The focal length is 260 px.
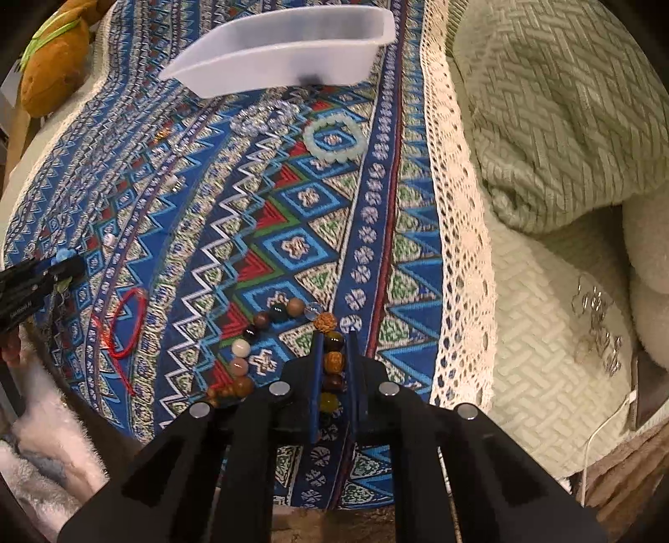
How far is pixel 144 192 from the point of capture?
195 mm

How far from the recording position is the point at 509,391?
0.112 m

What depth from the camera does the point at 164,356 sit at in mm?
135

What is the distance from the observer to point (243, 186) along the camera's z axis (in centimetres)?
17.9

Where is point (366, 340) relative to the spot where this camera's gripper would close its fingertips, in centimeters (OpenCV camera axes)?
(1.7, -0.3, 0.3)

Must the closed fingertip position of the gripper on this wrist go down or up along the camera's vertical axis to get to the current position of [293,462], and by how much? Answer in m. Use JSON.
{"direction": "down", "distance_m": 0.064}

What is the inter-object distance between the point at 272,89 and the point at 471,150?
0.758ft

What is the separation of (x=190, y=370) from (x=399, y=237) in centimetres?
15.2

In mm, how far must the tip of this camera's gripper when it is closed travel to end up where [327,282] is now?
37

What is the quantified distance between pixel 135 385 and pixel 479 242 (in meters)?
0.257

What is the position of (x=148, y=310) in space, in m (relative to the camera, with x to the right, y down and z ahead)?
(-0.132, 0.024, 0.149)

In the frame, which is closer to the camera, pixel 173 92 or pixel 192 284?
pixel 192 284

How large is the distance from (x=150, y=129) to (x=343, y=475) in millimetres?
433

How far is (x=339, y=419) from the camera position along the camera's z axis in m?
0.117

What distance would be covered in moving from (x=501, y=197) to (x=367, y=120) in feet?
0.441

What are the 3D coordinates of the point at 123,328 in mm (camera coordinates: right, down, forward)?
(-159, 39, 146)

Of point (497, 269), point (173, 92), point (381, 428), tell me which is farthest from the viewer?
point (173, 92)

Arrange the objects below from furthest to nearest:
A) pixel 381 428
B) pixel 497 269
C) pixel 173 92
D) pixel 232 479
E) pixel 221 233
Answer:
pixel 173 92 > pixel 221 233 > pixel 497 269 > pixel 381 428 > pixel 232 479

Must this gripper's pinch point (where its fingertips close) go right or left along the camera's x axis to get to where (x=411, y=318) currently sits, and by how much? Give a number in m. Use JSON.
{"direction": "right", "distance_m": 0.042}

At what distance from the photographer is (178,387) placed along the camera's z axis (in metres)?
0.129

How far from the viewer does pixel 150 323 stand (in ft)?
0.475

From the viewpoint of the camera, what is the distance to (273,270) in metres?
0.152

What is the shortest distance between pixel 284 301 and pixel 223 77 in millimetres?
271

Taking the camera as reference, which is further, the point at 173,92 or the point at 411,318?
the point at 173,92

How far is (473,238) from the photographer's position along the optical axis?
0.149 meters

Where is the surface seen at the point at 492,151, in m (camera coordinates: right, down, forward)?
(0.125, -0.098, 0.154)

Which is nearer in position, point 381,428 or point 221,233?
point 381,428
